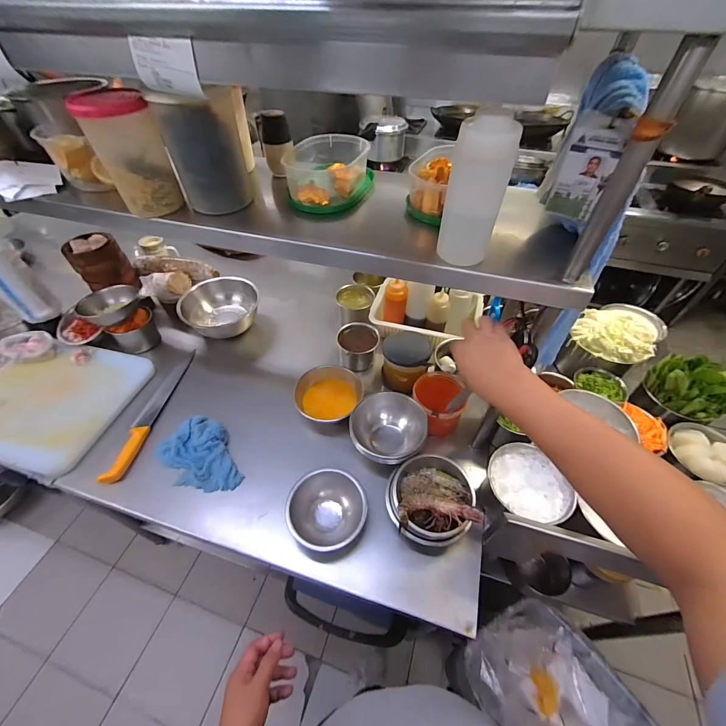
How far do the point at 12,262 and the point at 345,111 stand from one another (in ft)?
6.541

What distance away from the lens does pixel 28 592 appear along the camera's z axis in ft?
4.059

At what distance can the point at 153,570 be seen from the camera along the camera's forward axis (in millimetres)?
1303

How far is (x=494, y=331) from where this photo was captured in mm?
483

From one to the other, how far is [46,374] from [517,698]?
1.398 m

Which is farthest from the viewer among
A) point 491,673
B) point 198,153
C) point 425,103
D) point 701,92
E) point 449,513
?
point 425,103

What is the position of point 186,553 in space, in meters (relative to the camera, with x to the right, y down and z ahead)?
(-0.698, 0.753, 1.340)

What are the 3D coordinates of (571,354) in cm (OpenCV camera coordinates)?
(55.3, -2.3, 89.8)

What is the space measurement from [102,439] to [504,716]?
1.120m

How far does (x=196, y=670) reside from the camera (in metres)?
1.126

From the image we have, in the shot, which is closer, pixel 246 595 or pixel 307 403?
pixel 307 403

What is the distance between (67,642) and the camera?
115.5 centimetres

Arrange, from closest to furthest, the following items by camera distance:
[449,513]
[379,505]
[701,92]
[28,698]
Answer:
[449,513] < [379,505] < [28,698] < [701,92]

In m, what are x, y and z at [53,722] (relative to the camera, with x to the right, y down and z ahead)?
(-0.942, 1.092, 1.030)

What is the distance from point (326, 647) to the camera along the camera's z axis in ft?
3.816

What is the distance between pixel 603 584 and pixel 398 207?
3.282 ft

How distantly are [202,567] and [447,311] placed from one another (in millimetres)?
1318

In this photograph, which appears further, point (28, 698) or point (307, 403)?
point (28, 698)

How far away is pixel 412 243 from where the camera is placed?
0.597 meters

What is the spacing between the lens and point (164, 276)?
1.019m

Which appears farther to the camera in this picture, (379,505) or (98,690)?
(98,690)

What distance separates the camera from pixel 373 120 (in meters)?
1.927

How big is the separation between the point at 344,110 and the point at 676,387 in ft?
7.526
